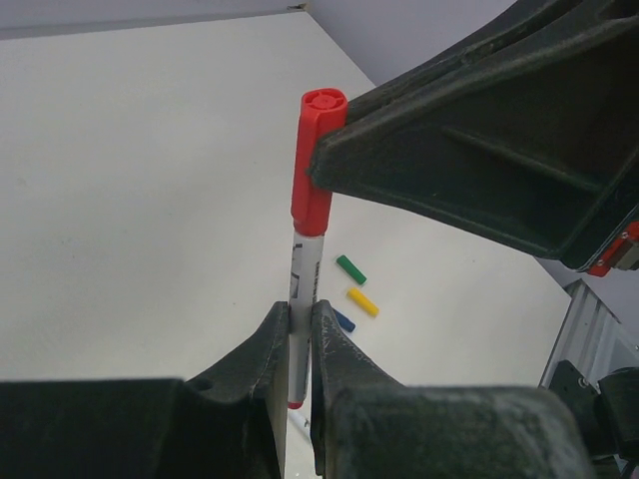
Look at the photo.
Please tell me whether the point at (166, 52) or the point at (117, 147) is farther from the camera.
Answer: the point at (166, 52)
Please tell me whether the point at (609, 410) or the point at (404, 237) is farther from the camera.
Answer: the point at (404, 237)
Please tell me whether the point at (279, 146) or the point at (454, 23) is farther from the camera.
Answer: the point at (454, 23)
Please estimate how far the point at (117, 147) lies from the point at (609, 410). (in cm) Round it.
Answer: roughly 59 cm
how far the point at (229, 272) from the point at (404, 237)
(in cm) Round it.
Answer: roughly 26 cm
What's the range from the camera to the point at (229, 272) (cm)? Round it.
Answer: roughly 39 cm
